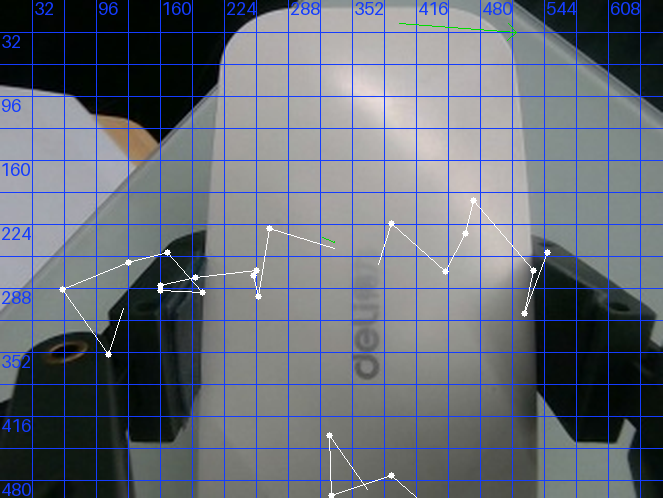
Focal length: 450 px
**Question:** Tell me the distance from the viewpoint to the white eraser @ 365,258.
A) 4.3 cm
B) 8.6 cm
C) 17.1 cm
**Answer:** B

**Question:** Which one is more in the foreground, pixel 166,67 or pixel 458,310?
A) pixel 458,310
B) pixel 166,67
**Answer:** A

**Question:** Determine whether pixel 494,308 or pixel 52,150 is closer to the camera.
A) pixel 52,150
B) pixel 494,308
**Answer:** B

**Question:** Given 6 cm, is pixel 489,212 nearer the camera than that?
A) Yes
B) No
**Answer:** B

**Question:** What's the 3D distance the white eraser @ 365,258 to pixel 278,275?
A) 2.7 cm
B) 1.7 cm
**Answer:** B

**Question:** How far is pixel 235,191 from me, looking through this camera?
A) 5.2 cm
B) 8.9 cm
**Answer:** B

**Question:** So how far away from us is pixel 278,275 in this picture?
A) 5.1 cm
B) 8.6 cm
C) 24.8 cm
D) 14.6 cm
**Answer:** B

